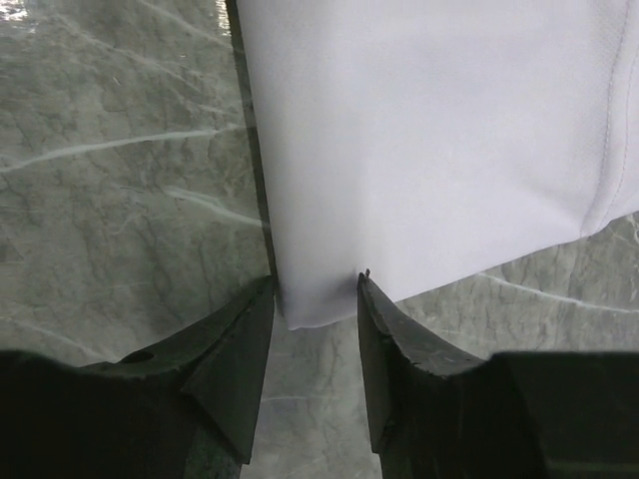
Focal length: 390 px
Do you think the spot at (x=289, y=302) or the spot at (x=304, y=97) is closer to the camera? The spot at (x=304, y=97) is closer to the camera.
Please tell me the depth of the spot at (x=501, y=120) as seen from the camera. Maybe 0.156 m.
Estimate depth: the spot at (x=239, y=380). Somewhere near 0.095 m.
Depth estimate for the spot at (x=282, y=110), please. The depth is 0.123 m.
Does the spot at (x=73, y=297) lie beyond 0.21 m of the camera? No.
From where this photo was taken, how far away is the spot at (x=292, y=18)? About 0.115 m from the camera.
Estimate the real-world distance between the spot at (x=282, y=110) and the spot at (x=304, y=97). About 0.008 m apart.
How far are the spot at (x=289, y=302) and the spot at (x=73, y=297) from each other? Around 0.072 m.
